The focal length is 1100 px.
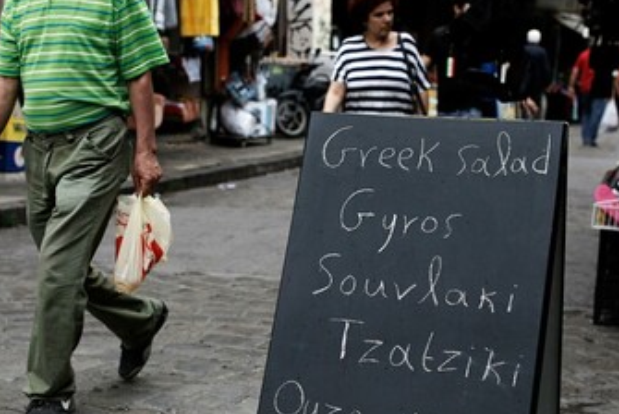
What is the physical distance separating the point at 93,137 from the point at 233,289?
294 centimetres

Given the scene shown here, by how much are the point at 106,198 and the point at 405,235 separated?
1.59 m

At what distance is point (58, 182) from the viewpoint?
4255 mm

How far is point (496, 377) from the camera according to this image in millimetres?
2891

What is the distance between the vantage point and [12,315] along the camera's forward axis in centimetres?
622

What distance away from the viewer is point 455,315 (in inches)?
117

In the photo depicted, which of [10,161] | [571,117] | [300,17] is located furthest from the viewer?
[571,117]

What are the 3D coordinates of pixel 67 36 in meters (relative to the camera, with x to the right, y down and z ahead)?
(-0.91, -0.65, 4.17)

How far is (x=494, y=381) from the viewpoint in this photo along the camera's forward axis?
2889 mm

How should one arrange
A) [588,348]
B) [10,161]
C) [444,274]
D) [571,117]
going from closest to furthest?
[444,274], [588,348], [10,161], [571,117]

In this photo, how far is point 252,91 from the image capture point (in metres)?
16.2

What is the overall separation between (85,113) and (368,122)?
1.47 metres

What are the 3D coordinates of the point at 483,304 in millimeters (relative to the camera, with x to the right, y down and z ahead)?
(463, 259, 2951)

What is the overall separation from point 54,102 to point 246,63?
11.9 meters

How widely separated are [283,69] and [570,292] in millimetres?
11572

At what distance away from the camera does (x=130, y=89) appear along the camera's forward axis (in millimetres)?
4346

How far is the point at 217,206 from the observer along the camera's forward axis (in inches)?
432

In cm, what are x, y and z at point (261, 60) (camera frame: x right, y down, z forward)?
(-71, -217, 1639)

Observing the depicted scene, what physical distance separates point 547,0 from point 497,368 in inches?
1046

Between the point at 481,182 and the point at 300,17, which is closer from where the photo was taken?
the point at 481,182

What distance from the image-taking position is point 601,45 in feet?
29.6

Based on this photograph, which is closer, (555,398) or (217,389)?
(555,398)

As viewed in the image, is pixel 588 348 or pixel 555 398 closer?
pixel 555 398
